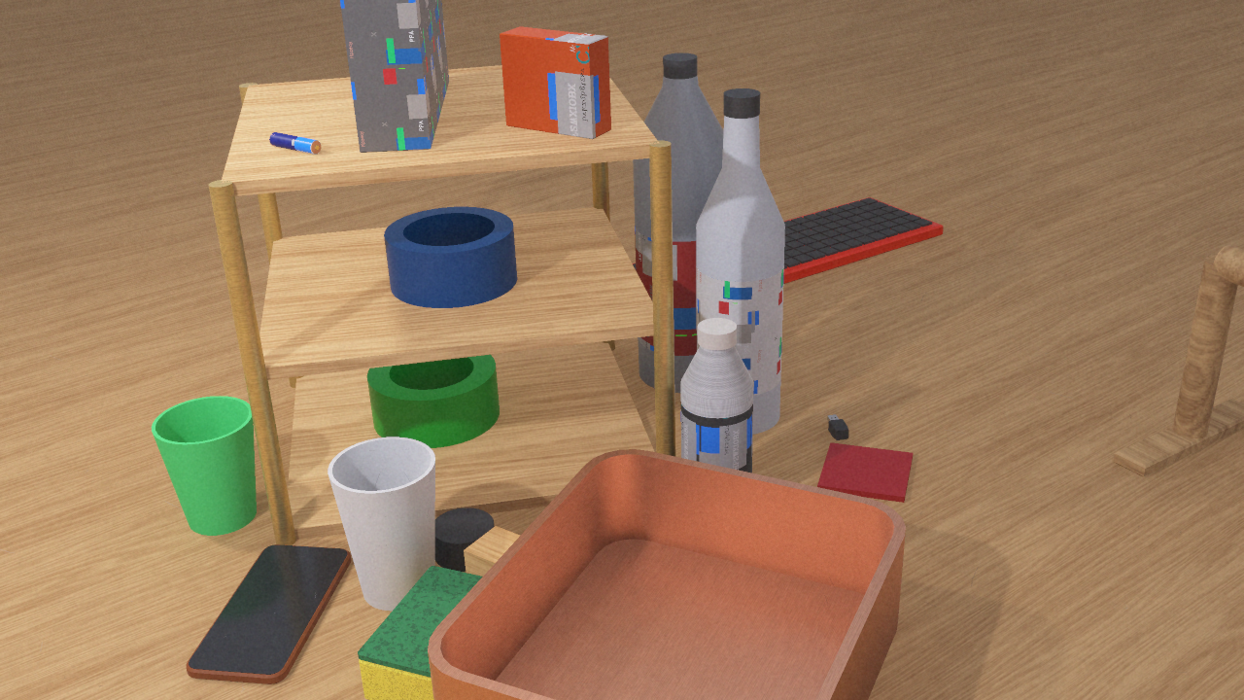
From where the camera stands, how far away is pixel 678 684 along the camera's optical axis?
2.729ft

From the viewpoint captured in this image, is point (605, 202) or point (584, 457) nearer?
point (584, 457)

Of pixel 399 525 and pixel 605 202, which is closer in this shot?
pixel 399 525

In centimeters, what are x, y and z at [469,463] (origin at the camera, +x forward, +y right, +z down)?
(107.7, -13.1, 9.7)

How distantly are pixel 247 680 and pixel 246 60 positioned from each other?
187.9 cm

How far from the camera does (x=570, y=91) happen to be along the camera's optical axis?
922 mm

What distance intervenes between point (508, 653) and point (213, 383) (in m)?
0.542

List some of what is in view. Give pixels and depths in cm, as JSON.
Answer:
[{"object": "bottle", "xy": [744, 255], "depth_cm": 104.6}, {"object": "cup", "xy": [210, 465], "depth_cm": 97.2}]

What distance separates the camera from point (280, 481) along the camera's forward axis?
96.8cm

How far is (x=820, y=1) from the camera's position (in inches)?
110.81

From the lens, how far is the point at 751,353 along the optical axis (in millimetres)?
1088

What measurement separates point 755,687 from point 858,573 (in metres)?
0.130

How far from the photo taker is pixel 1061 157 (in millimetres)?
1786

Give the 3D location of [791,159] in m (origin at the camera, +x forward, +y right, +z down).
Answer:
(1.817, 0.246, -0.275)

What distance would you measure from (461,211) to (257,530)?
1.033 ft

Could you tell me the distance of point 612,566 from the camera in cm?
95.1

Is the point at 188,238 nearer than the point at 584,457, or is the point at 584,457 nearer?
the point at 584,457

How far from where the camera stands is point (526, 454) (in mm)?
1087
